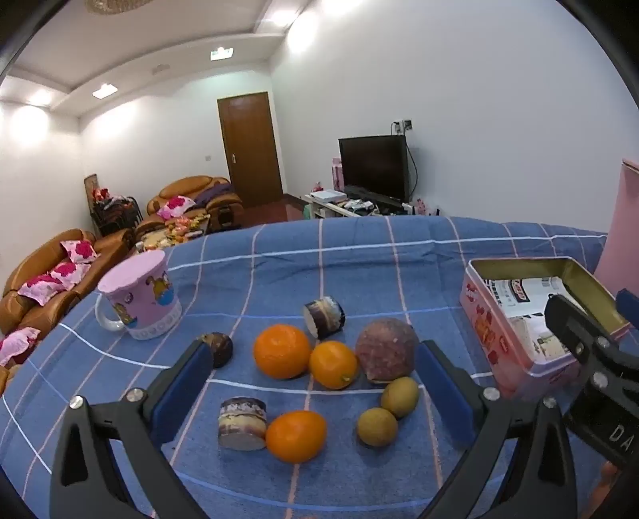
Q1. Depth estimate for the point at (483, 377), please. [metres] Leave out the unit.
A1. 0.15

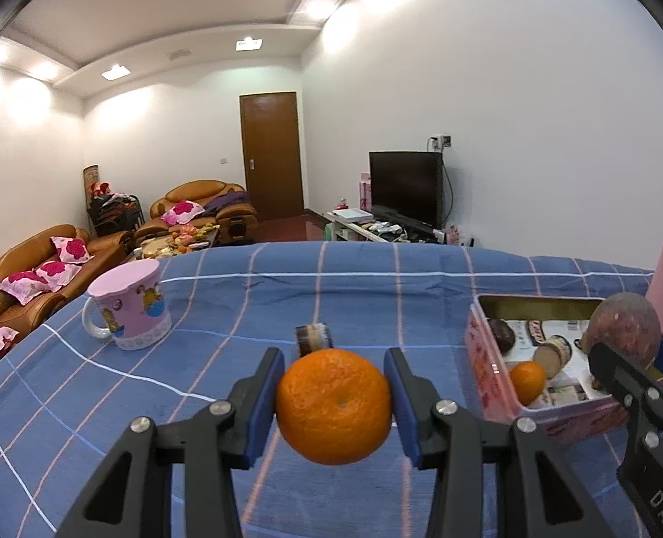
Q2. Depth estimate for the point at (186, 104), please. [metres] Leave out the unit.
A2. 3.26

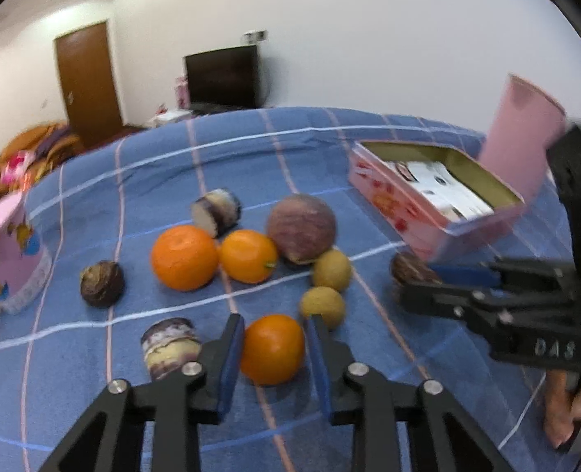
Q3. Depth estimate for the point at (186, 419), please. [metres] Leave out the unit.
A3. 0.05

